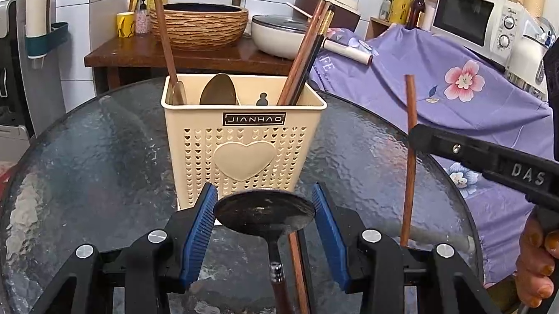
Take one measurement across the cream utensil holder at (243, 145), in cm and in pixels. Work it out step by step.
Physical size ≈ 13.2 cm
Edge pixels: (169, 143), (319, 119)
Size in the image = √((319 − 169)² + (143 − 119)²) = 152 px
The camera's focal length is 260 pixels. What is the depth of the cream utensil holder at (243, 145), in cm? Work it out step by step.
Distance = focal length × physical size / size in the image = 260 × 13.2 / 152 = 22.6 cm
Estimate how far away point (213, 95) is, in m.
0.25
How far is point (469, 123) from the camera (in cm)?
60.2
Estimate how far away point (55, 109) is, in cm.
75.9
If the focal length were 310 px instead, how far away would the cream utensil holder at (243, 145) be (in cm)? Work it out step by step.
Distance = focal length × physical size / size in the image = 310 × 13.2 / 152 = 26.9 cm
